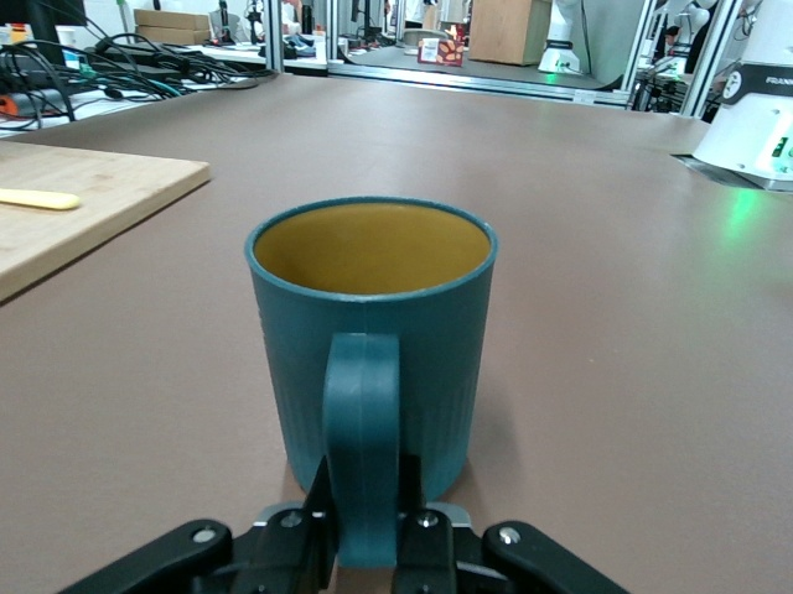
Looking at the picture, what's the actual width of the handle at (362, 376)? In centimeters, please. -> 1.7cm
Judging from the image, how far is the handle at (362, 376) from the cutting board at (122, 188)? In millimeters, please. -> 395mm
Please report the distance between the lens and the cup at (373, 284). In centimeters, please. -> 18.8cm
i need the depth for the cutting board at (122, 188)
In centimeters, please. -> 41.0cm
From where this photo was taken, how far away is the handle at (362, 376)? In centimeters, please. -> 11.0cm
